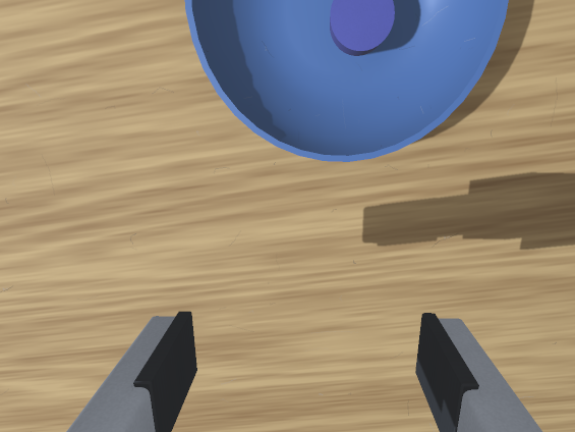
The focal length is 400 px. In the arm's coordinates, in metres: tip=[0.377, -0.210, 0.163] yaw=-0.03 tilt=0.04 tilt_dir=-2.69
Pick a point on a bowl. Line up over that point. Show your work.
Bowl: pixel (335, 88)
Spot straight below the gripper: (314, 239)
Gap right in the picture ≈ 0.009 m
Gap up in the picture ≈ 0.087 m
Picture right, in the arm's axes = (cos(yaw), sin(yaw)) = (cos(-0.03), sin(-0.03)) = (1.000, -0.030)
Picture up, in the arm's axes = (-sin(yaw), cos(yaw)) = (0.030, 1.000)
Move = gap right × picture right + gap up × picture up = 0.009 × (1.000, -0.030) + 0.087 × (0.030, 1.000) = (0.012, 0.087) m
Goal = tip + move = (0.377, -0.210) + (0.012, 0.087) = (0.389, -0.123) m
Length of the move = √(0.012² + 0.087²) = 0.088 m
Already lined up (within 0.02 m)? 0.088 ≥ 0.02, so no
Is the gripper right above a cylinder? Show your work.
Cylinder: pixel (360, 24)
Spot straight below the gripper: (314, 239)
Gap right in the picture ≈ 0.020 m
Gap up in the picture ≈ 0.113 m
Picture right, in the arm's axes = (cos(yaw), sin(yaw)) = (cos(-0.03), sin(-0.03)) = (1.000, -0.030)
Picture up, in the arm's axes = (-sin(yaw), cos(yaw)) = (0.030, 1.000)
Move = gap right × picture right + gap up × picture up = 0.020 × (1.000, -0.030) + 0.113 × (0.030, 1.000) = (0.023, 0.112) m
Goal = tip + move = (0.377, -0.210) + (0.023, 0.112) = (0.400, -0.098) m
Length of the move = √(0.023² + 0.112²) = 0.114 m
Lined up (within 0.02 m)? 0.114 ≥ 0.02, so no
